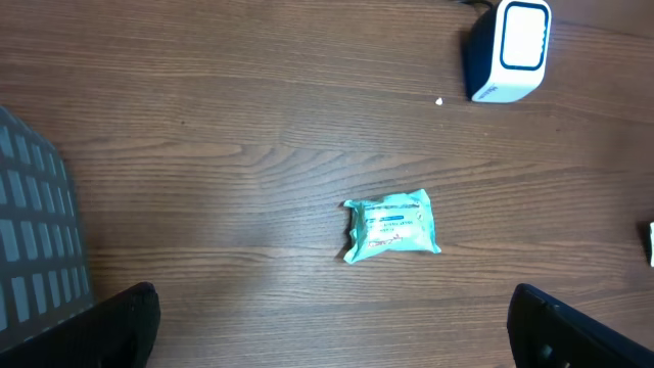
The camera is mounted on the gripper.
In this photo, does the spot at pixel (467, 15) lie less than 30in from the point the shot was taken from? yes
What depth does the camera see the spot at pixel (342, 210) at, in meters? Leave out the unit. 0.427
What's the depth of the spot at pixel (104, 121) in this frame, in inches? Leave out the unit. 14.8
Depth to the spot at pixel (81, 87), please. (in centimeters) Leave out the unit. 37.6
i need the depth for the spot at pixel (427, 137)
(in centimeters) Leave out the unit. 47.2
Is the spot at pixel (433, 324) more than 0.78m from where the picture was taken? no
